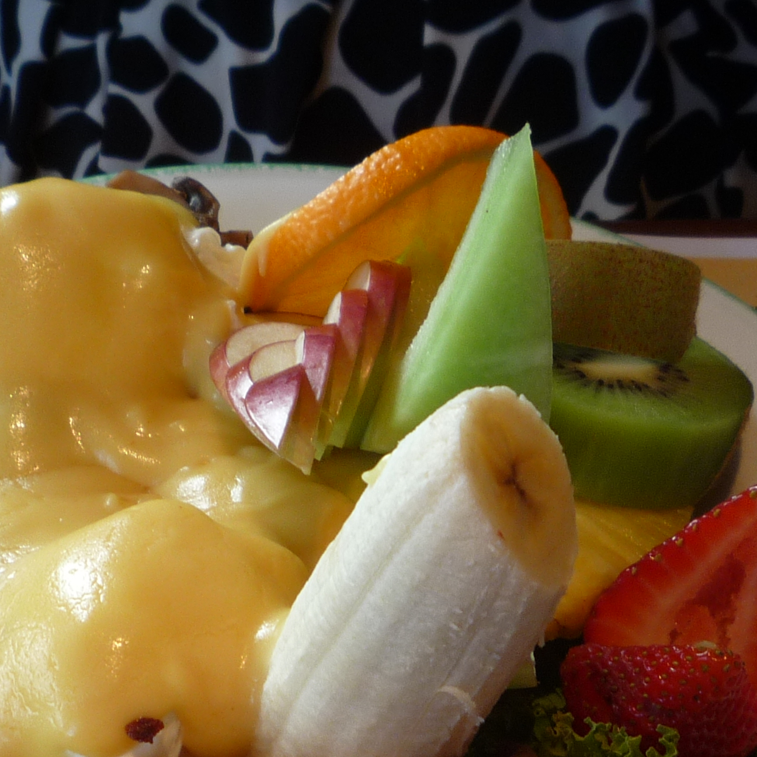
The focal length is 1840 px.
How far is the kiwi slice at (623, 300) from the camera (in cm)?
37.2
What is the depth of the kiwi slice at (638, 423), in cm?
35.4
